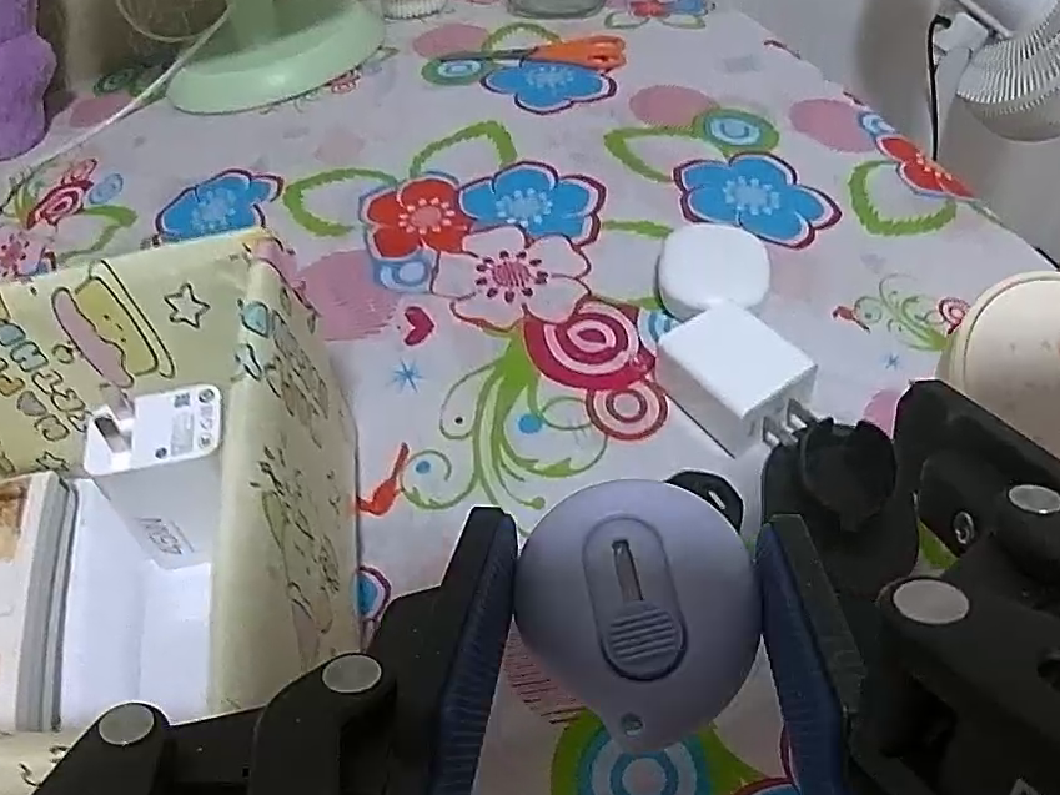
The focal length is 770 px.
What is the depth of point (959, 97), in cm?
74.1
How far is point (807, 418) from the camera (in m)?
0.267
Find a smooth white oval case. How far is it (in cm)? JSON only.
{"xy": [712, 270], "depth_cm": 31.4}
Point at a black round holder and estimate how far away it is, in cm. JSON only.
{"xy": [840, 461], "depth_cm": 25.7}
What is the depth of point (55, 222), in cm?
37.2
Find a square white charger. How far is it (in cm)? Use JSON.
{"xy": [737, 376], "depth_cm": 26.3}
